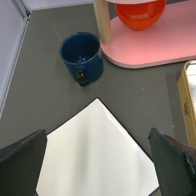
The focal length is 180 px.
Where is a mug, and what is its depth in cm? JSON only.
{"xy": [81, 52], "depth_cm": 43.7}
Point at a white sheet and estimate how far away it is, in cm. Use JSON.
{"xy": [93, 179], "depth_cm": 33.6}
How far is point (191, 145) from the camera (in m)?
0.335
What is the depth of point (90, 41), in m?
0.404
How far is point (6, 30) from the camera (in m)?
0.553
